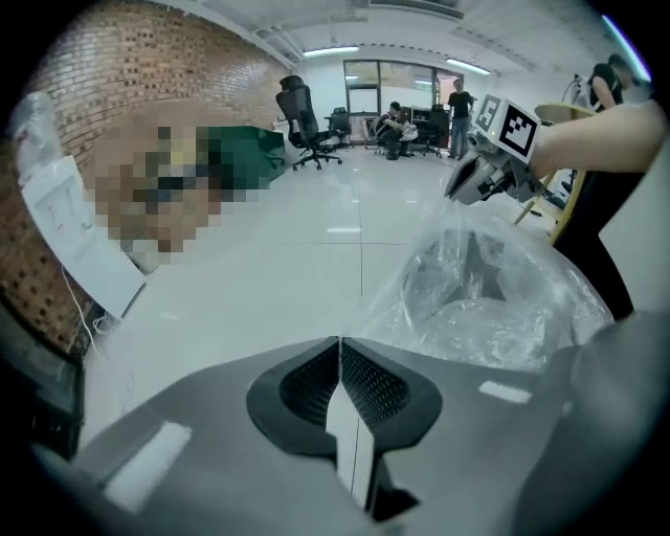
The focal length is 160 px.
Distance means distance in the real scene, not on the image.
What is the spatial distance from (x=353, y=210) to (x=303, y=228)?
1.035 feet

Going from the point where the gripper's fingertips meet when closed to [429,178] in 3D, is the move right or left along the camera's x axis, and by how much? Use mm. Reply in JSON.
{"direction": "right", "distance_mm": 952}

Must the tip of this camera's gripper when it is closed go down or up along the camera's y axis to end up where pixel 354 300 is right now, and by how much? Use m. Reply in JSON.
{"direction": "down", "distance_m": 0.067}

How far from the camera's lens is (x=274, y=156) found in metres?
1.625

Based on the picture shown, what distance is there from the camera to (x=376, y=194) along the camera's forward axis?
42.18 inches

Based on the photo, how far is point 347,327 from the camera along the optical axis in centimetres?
41.6

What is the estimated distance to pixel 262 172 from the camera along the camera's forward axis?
148.1 cm

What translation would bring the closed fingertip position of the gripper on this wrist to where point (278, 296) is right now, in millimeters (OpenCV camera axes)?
(-203, 63, 393)

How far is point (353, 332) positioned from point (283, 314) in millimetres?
216

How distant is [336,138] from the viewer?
11.748 ft

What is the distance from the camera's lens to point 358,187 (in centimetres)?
119.1

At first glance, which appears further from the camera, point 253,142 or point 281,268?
point 253,142

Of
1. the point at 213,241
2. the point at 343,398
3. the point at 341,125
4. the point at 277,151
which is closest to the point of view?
the point at 343,398

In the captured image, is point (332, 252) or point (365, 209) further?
point (365, 209)

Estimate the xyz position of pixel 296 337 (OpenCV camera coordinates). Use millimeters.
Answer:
(-111, 208, 401)

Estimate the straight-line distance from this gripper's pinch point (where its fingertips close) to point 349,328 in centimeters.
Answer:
33.0

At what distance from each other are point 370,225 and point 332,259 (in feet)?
0.964

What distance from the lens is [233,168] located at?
1267 mm

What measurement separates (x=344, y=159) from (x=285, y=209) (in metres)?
1.855

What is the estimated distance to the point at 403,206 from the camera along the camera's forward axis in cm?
91.1

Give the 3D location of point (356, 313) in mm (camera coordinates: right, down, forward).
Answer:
(56, 150, 444)

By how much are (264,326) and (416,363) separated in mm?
463

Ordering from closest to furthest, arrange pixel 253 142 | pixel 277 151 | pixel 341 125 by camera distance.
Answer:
pixel 253 142, pixel 277 151, pixel 341 125

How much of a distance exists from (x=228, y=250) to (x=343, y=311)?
671 mm

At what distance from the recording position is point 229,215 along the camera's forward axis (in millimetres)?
1058

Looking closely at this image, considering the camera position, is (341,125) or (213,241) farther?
(341,125)

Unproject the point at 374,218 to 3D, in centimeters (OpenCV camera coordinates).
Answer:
(19.9, -23.7, 82.1)
